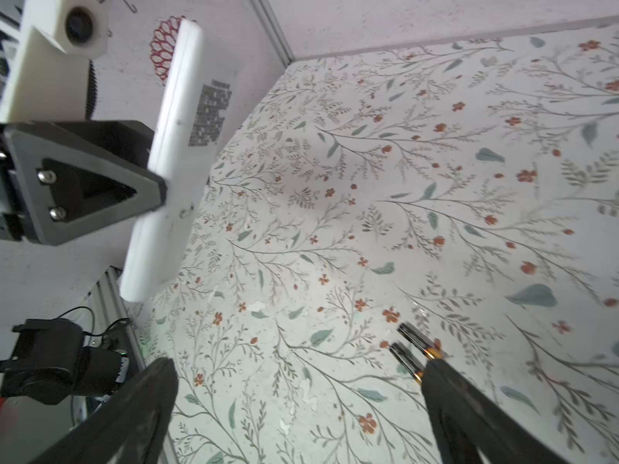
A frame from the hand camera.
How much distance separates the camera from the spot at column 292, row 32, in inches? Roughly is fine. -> About 28 inches.
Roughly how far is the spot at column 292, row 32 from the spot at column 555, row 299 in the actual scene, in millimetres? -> Close to 784 millimetres.
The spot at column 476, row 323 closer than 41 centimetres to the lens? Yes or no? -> Yes.
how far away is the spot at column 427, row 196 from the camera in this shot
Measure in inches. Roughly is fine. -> Roughly 13 inches from the viewpoint.
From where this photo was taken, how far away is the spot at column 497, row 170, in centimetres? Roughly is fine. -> Looks like 30 centimetres.
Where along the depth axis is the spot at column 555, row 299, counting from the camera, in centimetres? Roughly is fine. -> Roughly 23 centimetres.
